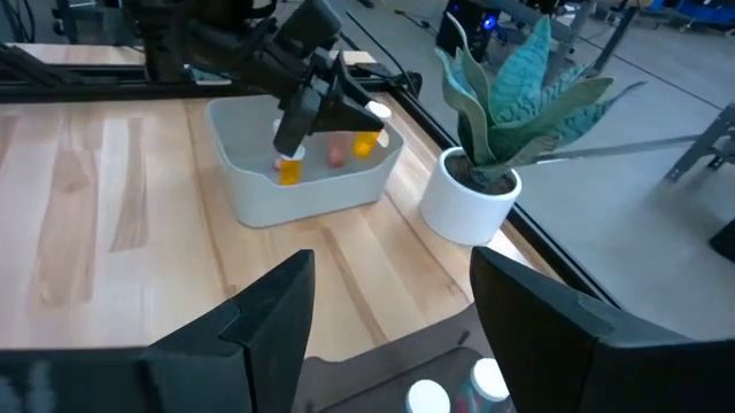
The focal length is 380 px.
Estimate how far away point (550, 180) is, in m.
2.23
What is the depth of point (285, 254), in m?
0.37
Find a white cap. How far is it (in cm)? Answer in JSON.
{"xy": [427, 394], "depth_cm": 22.8}
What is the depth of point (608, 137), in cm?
285.4
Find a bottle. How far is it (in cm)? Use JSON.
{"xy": [484, 394], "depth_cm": 23.9}
